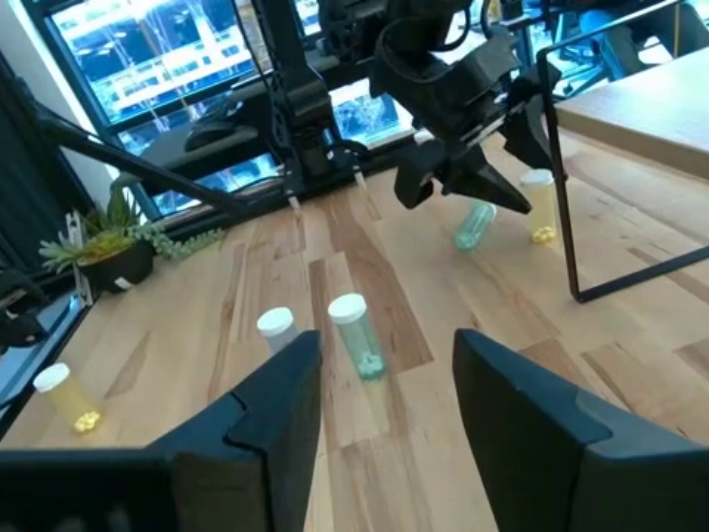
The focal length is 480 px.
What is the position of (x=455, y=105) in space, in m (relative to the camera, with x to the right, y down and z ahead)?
(0.091, -0.144, 0.431)

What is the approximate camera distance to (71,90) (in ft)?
10.291

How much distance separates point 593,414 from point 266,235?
620 millimetres

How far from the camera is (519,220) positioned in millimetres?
481

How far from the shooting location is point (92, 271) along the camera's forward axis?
636mm

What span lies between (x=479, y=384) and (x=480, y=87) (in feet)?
1.250

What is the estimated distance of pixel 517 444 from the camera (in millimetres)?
75

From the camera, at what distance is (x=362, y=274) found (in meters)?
0.491

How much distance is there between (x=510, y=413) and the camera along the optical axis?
77mm

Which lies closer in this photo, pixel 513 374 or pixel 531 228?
pixel 513 374

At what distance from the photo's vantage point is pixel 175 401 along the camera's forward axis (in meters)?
0.407

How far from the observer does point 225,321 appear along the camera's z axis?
1.633 ft

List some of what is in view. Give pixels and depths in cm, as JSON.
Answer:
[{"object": "teal bottle", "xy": [474, 225], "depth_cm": 48.0}]

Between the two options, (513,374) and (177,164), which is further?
(177,164)

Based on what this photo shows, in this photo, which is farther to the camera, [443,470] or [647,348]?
[647,348]

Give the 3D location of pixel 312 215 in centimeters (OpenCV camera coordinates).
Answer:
(-6.0, -7.2, 68.1)

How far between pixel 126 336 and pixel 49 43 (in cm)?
342.9

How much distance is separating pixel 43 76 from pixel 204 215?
3.066 metres
